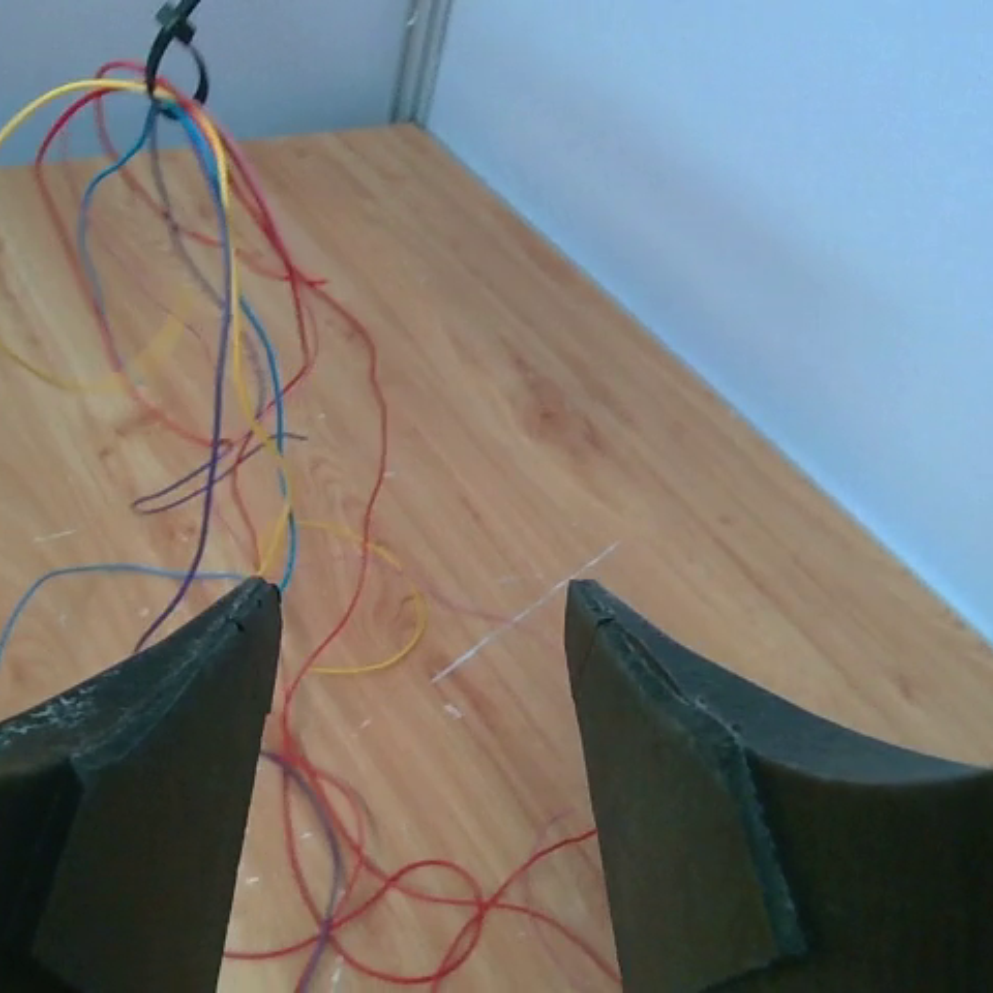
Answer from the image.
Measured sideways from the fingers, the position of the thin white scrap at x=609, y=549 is 0.124 meters right.
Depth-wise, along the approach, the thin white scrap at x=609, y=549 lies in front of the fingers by 0.227 meters.
